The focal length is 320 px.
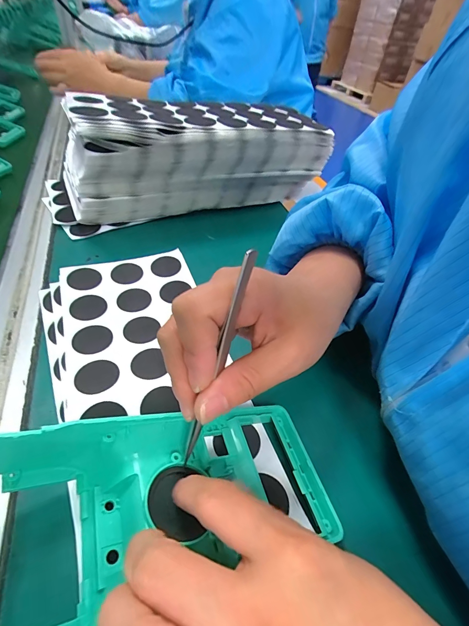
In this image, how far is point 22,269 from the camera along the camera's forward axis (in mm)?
311

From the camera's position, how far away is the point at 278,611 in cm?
9.7

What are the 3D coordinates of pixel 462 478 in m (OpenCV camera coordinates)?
(0.100, 0.073, 0.143)

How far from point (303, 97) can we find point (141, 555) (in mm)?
912

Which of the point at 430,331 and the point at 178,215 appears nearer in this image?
the point at 430,331

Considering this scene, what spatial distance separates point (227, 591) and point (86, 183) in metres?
0.347

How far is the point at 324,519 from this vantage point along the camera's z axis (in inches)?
7.04

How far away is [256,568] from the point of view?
107 mm

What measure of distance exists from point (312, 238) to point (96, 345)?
18.0 centimetres

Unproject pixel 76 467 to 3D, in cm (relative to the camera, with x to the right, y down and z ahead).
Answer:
(-8.5, 8.3, 17.6)

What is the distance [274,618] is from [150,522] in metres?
0.075

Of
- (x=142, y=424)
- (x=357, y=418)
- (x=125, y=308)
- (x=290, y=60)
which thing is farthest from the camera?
(x=290, y=60)

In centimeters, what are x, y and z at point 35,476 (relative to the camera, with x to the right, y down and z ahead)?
(-10.3, 8.5, 16.9)

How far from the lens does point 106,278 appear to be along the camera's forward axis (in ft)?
0.997

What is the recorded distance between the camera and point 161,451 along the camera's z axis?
181 millimetres

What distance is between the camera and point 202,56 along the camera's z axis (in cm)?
60.7

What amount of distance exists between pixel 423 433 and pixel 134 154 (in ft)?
1.093

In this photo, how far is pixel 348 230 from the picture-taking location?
0.221 meters

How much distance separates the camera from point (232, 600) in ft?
0.325

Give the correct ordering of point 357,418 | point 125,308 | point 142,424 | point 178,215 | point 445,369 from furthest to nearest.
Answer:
point 178,215, point 125,308, point 357,418, point 142,424, point 445,369

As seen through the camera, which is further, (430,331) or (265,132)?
(265,132)

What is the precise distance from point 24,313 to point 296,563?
0.270 m

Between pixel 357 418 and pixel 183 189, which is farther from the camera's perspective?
pixel 183 189
